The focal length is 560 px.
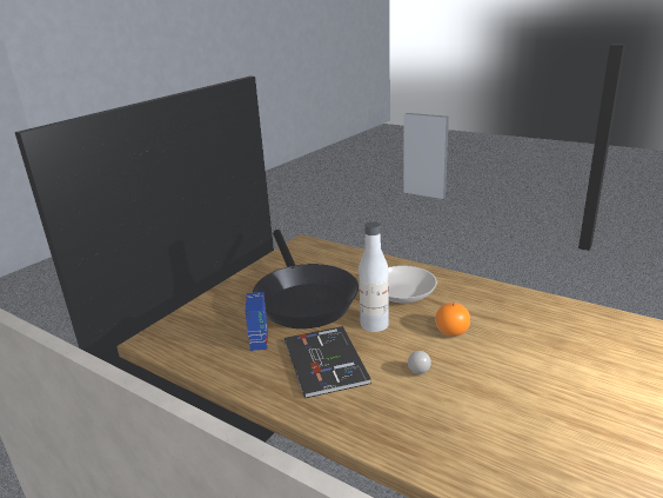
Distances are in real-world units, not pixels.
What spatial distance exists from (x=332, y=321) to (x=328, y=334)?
60 mm

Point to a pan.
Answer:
[306, 292]

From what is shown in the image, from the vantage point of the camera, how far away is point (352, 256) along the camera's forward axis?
4.904ft

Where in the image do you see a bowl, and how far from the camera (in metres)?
(409, 284), 1.332 metres

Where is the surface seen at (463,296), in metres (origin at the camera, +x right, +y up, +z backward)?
(0.303, -0.108, -1.280)

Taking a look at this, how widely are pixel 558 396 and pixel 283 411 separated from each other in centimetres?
47.6

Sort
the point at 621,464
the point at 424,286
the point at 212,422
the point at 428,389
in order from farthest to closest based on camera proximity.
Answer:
the point at 424,286, the point at 428,389, the point at 621,464, the point at 212,422

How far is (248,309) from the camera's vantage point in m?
1.100

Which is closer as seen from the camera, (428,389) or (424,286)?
(428,389)

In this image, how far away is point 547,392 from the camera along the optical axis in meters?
0.975

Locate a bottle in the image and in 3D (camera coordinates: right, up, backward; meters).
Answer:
[373, 283], at (0.083, -0.069, -1.118)

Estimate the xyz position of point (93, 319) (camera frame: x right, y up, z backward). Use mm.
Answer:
(-536, -159, -1251)

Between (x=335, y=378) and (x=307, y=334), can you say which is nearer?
(x=335, y=378)

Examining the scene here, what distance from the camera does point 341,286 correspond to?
1321 mm

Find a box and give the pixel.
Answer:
(256,321)

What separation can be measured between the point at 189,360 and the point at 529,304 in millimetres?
737

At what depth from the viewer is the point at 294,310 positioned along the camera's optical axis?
1.255 m

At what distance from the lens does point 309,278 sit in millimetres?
1361

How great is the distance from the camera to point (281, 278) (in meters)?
1.345

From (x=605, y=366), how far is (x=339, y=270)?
0.598m

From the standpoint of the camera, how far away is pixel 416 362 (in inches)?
39.97
